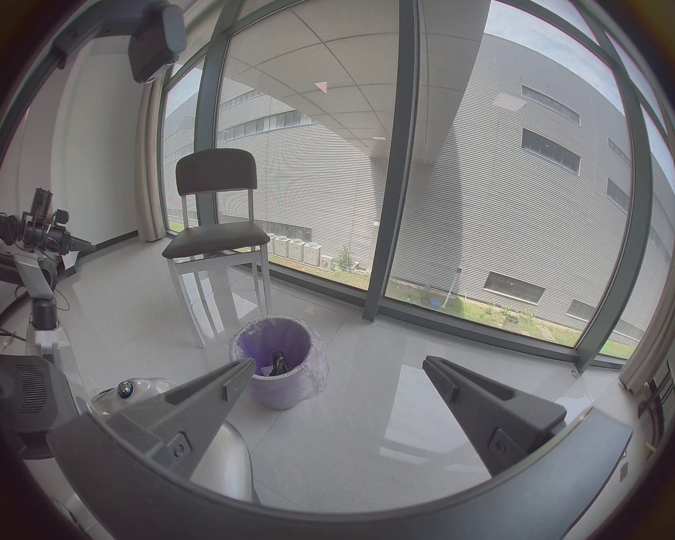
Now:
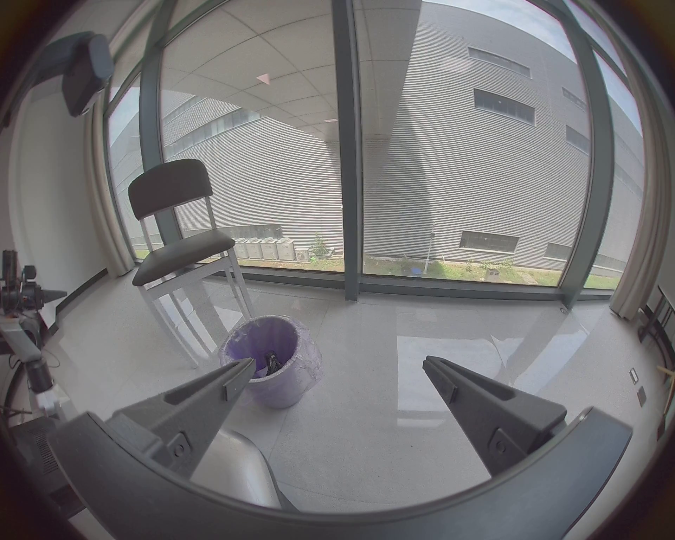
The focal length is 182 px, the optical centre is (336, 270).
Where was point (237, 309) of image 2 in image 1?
[254, 301]
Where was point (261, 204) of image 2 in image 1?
[297, 206]
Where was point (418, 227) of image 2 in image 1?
[446, 260]
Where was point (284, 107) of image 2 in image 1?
[336, 117]
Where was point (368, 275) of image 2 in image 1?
[389, 298]
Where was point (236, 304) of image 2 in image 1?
[254, 296]
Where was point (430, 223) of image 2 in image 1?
[459, 258]
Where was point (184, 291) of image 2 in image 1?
[208, 273]
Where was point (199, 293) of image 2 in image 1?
[221, 278]
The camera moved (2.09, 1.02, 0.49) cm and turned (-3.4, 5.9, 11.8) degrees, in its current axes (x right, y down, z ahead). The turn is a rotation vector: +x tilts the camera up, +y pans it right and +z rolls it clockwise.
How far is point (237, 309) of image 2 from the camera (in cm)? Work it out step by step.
Same point in image 1: (254, 301)
Lens distortion: too large to triangulate
Depth: about 90.6 cm
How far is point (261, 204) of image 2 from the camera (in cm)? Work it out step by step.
Same point in image 1: (297, 206)
Lens distortion: too large to triangulate
Depth: about 95.8 cm
